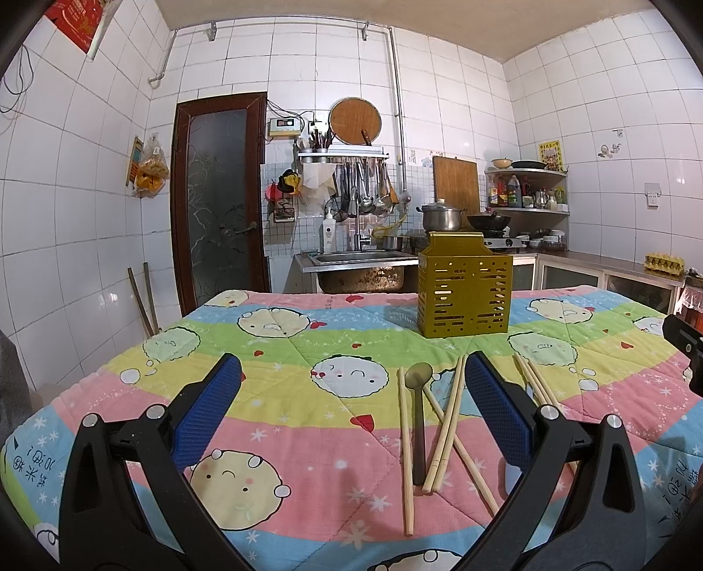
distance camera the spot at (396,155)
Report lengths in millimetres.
Looks like 1740 millimetres.
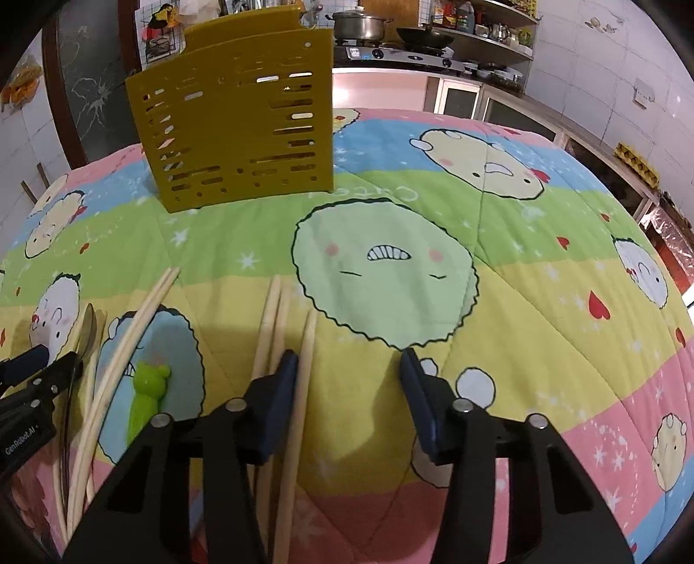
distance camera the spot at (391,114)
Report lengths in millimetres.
Looks like 304 millimetres.
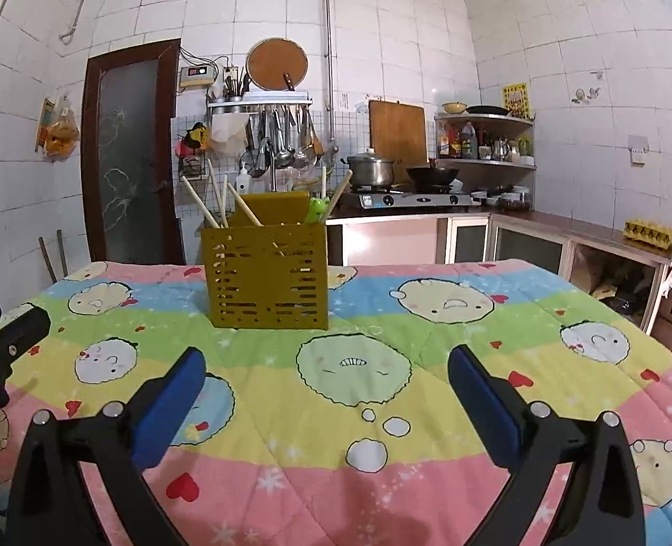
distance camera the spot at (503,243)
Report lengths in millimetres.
Looks like 1471 millimetres.
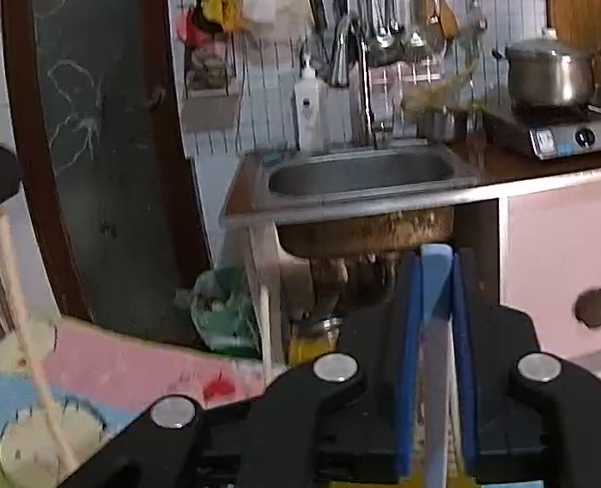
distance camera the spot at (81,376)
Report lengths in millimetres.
Looks like 601 millimetres.
